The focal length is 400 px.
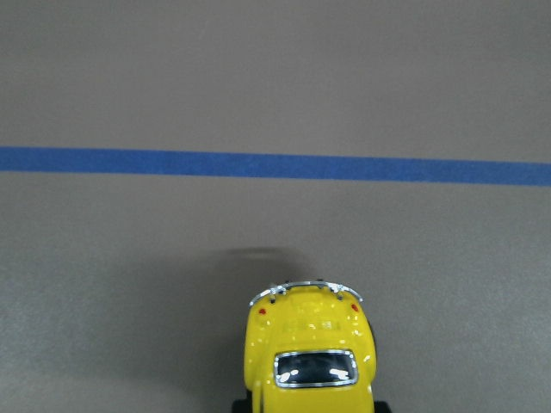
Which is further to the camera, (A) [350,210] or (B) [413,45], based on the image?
(B) [413,45]

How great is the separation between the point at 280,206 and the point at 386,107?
0.265 ft

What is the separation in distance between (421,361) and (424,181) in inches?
3.44

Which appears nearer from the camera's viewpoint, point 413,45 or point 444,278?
point 444,278

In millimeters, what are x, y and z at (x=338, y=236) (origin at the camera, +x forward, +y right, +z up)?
(195, 31, -15)

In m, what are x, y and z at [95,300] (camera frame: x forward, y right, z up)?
(0.185, -0.084, -0.045)

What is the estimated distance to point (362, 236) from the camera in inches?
7.68

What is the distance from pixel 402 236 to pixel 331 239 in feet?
0.115

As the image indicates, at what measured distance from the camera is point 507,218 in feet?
0.648

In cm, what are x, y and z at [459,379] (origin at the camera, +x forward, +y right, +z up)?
(18.2, 8.4, -8.0)

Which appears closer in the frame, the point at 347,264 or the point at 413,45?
the point at 347,264

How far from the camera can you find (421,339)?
0.185 metres

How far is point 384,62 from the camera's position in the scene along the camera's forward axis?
0.224 metres

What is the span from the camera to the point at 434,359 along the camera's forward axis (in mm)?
183

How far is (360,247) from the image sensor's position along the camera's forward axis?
0.635 feet

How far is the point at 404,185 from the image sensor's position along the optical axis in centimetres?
20.2

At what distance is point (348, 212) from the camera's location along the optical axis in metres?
0.198

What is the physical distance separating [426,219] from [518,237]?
0.151 ft

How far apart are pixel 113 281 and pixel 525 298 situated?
19.6 cm

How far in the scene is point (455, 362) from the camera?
0.183 m

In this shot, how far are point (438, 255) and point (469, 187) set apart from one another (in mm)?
40
